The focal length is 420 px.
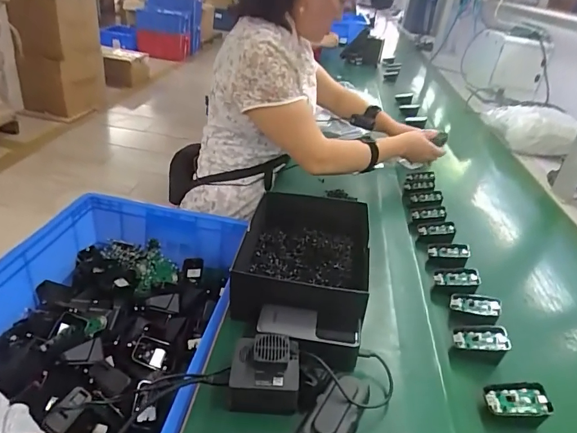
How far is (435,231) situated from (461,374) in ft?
1.076

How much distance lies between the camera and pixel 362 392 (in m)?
0.495

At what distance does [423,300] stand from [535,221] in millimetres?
870

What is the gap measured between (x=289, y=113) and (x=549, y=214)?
903 millimetres

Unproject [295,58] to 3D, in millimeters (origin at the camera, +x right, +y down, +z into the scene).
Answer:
(17, -356, 958)

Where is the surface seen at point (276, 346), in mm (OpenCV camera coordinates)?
(-14, 151, 497)

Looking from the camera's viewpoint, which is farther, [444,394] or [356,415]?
[444,394]

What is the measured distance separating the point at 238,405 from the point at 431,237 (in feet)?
1.709

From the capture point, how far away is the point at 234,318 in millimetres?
617

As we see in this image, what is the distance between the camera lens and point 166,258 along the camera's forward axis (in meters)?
0.964

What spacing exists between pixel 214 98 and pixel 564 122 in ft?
3.656

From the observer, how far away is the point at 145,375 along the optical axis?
0.672m

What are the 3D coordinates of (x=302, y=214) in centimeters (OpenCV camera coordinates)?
(2.5, -0.4, 77.0)

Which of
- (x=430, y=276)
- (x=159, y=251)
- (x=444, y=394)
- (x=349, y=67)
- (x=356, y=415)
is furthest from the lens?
(x=349, y=67)

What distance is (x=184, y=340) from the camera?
0.725 metres

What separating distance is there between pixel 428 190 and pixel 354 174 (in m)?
0.172

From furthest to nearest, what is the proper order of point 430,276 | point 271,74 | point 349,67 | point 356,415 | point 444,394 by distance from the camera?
point 349,67
point 271,74
point 430,276
point 444,394
point 356,415

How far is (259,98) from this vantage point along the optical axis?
0.866 metres

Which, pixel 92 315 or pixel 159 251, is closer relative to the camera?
pixel 92 315

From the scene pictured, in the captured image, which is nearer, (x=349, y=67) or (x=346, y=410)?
(x=346, y=410)

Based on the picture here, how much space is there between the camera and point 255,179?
1.026 metres

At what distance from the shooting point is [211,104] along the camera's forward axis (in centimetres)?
100.2

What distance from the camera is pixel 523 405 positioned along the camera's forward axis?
1.662ft
